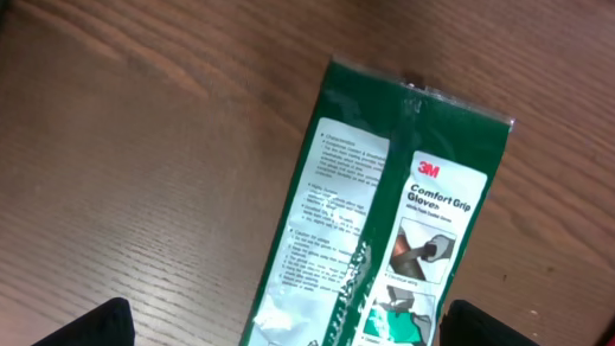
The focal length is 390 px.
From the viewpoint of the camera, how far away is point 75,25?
0.808 ft

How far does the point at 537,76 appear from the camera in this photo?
30.1cm

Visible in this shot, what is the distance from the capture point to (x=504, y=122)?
29.0 cm

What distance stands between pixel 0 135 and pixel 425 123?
28.5 centimetres

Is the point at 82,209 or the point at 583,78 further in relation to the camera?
the point at 583,78

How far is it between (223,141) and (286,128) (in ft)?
0.146

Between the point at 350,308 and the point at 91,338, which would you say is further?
the point at 350,308

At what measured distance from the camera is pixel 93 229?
249 millimetres

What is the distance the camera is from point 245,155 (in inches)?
10.45

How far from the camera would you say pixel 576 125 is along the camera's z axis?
0.306m

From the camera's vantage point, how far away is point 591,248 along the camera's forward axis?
0.310 meters

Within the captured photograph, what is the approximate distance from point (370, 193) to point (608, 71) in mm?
215

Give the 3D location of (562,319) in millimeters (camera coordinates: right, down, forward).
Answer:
(200, 115, 308)

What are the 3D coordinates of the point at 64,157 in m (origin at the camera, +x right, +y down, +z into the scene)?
(-0.162, -0.011, 0.246)

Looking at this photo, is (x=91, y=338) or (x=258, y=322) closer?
(x=91, y=338)

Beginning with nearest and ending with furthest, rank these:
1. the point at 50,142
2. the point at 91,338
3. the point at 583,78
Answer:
the point at 91,338, the point at 50,142, the point at 583,78

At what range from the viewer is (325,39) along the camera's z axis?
0.898ft

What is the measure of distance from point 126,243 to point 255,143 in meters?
0.111

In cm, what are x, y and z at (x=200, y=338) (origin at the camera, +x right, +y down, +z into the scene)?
(-7.5, 11.6, 26.2)

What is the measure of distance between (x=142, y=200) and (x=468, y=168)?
0.227 meters

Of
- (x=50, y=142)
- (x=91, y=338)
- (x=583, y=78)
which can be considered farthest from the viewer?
(x=583, y=78)

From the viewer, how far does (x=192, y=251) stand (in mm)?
261
